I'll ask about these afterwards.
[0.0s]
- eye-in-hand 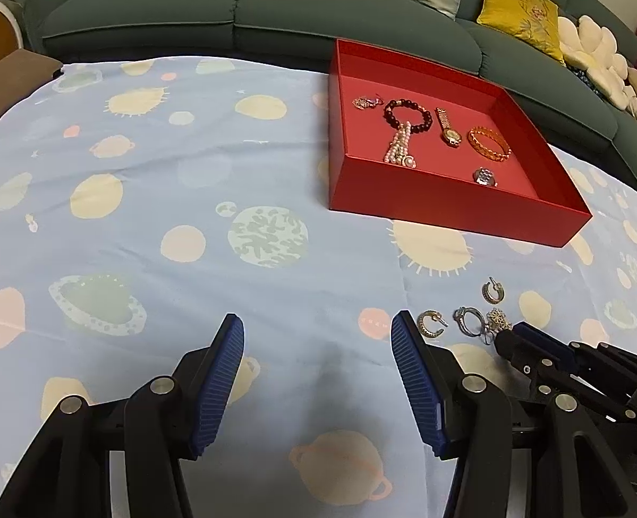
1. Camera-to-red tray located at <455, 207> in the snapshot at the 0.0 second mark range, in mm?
221 millimeters
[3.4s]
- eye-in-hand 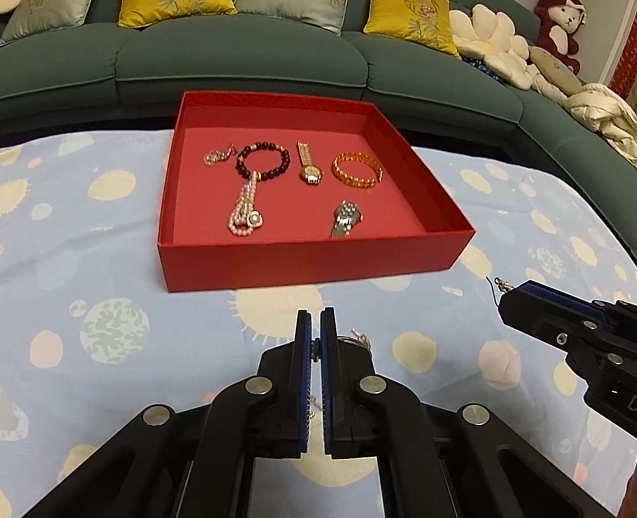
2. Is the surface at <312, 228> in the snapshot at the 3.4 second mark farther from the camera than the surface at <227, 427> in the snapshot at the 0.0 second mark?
yes
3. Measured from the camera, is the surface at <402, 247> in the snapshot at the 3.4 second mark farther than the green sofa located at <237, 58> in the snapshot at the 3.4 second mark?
no
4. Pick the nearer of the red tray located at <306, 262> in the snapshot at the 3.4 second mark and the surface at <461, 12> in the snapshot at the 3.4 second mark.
the red tray located at <306, 262> in the snapshot at the 3.4 second mark
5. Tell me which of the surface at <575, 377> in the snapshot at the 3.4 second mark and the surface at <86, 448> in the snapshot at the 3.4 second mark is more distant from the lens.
the surface at <575, 377> in the snapshot at the 3.4 second mark
